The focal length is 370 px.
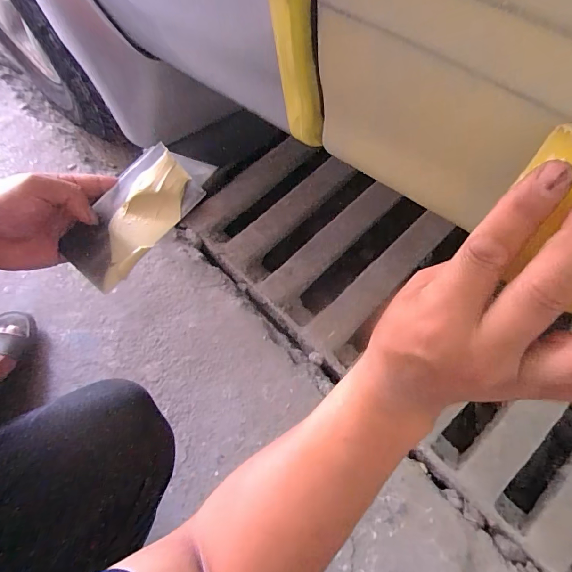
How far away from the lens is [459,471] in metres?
0.621

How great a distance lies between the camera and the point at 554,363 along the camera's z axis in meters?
0.150

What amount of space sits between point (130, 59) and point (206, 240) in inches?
15.17

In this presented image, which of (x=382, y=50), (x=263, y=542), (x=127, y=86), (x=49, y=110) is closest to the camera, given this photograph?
(x=382, y=50)

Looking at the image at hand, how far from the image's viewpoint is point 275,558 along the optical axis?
226 mm

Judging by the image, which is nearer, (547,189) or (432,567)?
(547,189)

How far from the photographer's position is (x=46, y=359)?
2.178 ft

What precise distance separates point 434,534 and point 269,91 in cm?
65.9

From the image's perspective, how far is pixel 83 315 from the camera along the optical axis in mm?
702

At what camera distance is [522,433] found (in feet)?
1.991

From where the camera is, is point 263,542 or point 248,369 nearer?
point 263,542

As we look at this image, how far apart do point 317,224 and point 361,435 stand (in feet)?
2.176

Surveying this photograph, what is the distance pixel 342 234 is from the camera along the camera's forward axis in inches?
31.54

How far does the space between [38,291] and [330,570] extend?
2.343 ft

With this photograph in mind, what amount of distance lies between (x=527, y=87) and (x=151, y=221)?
0.289 meters

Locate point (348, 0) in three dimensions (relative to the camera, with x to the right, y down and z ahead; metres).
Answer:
(0.032, -0.147, 0.190)

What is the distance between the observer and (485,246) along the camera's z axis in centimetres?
16.2

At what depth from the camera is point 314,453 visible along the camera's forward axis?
239mm

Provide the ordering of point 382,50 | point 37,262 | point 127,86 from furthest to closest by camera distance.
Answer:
point 127,86
point 37,262
point 382,50

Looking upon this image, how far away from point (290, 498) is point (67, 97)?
91.5cm

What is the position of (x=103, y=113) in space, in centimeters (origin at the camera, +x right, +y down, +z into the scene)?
(-34.1, -32.2, 69.2)

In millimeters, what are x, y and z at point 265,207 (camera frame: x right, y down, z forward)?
(-46, -182, 859)

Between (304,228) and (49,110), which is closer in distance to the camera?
(304,228)
